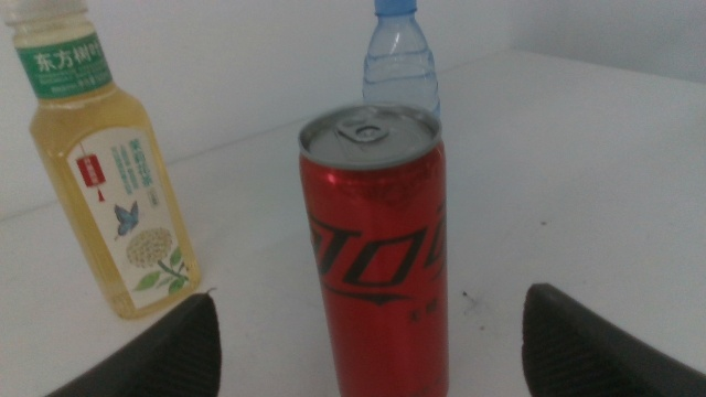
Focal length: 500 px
Operator: how far should the hand go to the side and up or down to be in front of the bottle at <89, 127>
(in mm) Format: JSON Count left and up as positive.
Robot: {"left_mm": 145, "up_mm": 7}
